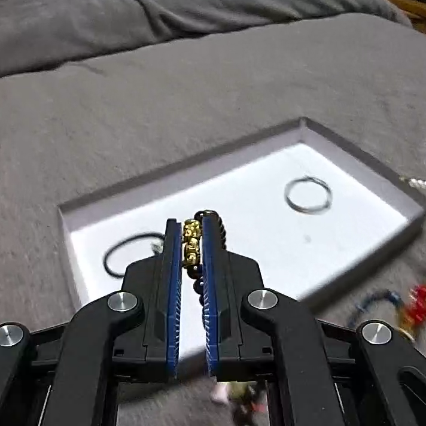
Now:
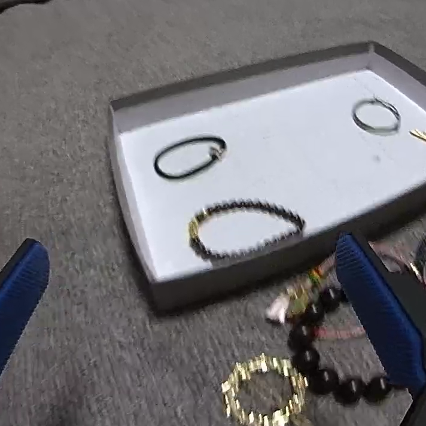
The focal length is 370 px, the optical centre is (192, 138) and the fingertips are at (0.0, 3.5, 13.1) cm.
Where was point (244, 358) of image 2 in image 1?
out of view
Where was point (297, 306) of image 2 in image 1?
[236, 389]
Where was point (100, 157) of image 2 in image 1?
[55, 258]
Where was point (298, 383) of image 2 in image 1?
out of view
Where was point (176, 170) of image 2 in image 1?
[123, 269]
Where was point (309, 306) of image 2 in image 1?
[247, 388]
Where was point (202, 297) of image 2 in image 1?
[155, 386]
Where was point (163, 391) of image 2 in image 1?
out of view
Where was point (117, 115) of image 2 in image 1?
[66, 217]
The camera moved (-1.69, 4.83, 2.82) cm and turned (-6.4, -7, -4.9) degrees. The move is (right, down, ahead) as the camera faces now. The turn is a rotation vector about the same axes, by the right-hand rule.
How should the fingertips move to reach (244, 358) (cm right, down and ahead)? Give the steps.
Same point in image 1: out of view, so can't triangulate
Estimated depth ≈ 16.3 cm
Right of the camera ≈ 2.6 cm
Down from the camera ≈ 11.2 cm
From the fingertips = (right, down, depth) - fingertips = (2.6, 11.2, 16.3) - (0.0, 3.5, 13.1) = (2.6, 7.7, 3.2) cm
If I closed now, would that point be between the fingertips? no
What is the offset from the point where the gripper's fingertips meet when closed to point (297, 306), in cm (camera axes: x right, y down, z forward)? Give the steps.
Same point in image 1: (236, 389)
Lens distortion: too large to triangulate
Estimated depth ≈ 17.8 cm
Right of the camera ≈ 5.6 cm
Down from the camera ≈ 9.0 cm
From the fingertips = (right, down, depth) - fingertips = (5.6, 9.0, 17.8) - (0.0, 3.5, 13.1) = (5.6, 5.5, 4.7) cm
If I closed now, would that point be between the fingertips? no
